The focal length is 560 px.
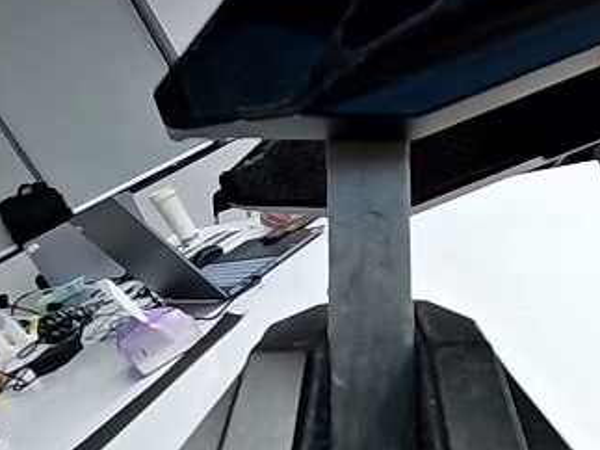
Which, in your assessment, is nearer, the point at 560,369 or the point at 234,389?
the point at 234,389

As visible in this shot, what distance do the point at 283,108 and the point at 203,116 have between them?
1.4 centimetres

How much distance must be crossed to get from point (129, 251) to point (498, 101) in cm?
97.1

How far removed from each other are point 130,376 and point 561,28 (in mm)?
794

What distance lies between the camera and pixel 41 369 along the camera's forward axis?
1.044 m

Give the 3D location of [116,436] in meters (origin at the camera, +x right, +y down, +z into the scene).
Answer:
(-0.200, 0.232, 0.621)

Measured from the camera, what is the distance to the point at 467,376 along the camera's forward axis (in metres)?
0.067

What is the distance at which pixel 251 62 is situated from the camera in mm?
90

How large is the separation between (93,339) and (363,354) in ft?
3.609

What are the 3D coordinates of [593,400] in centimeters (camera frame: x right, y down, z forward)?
(17.4, 10.4, 31.2)

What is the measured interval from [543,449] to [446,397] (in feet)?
0.039

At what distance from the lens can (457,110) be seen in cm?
8.0

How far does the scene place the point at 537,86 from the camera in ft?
0.260

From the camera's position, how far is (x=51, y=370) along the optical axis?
102.2 cm

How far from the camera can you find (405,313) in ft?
0.261

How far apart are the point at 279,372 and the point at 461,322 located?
0.029 m

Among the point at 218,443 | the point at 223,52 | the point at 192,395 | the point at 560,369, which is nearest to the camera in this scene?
the point at 218,443

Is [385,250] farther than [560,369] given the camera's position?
No

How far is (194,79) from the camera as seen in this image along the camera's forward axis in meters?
0.094

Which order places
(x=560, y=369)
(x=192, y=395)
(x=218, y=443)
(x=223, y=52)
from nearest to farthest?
(x=218, y=443) → (x=223, y=52) → (x=560, y=369) → (x=192, y=395)

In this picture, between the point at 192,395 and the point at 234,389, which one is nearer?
the point at 234,389

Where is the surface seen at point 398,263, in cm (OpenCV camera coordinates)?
(1.5, 0.6, 8.1)

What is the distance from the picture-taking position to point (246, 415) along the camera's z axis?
6.6cm
